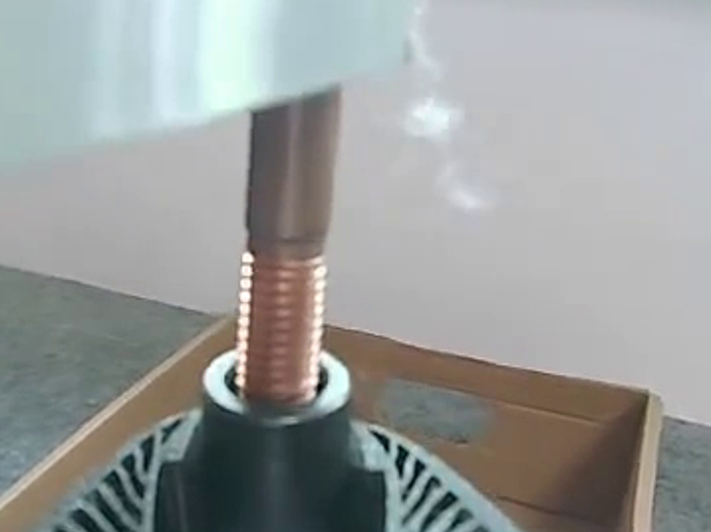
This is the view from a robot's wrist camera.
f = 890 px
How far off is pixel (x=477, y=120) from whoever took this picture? Depth: 449 millimetres.
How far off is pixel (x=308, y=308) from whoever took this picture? Depth: 102 millimetres.
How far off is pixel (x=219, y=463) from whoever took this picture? Depth: 108 millimetres.
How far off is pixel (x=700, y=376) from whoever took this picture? Depth: 450 millimetres.
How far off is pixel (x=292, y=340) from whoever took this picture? Depth: 103 millimetres.
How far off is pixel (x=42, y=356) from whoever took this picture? Depth: 508 millimetres.
